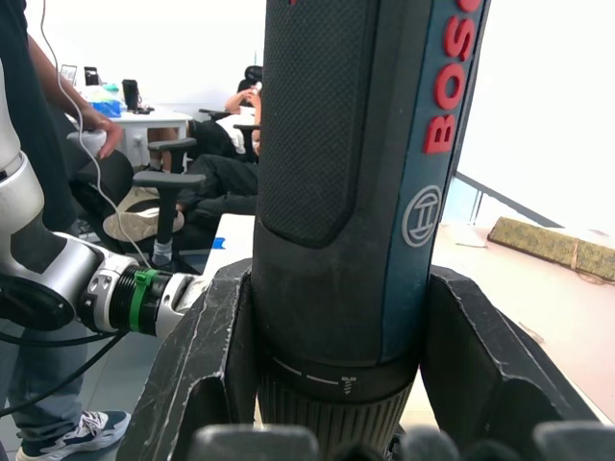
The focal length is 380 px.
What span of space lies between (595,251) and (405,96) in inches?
28.02

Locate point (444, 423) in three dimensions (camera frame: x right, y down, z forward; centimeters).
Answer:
(2.6, 3.7, 7.2)

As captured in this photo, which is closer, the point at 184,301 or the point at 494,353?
the point at 494,353

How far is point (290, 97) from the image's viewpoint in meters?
0.060

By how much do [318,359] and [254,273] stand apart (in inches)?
0.83

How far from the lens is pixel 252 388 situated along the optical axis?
0.075 meters

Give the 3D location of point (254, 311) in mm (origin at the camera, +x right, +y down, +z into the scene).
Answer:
(-12, 17, 79)

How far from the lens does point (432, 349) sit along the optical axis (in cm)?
7.8

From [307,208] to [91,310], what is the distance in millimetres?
319

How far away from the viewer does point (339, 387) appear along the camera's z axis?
7.3 centimetres

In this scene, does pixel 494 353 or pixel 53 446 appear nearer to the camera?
pixel 494 353

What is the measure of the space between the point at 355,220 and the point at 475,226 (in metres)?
0.768

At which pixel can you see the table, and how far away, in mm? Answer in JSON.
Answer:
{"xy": [234, 236], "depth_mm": 610}

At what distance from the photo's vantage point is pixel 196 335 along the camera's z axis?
2.48 inches

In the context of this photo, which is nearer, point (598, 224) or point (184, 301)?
point (184, 301)

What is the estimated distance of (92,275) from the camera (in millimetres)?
324

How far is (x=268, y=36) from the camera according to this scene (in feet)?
0.206

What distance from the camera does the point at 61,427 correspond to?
922 mm
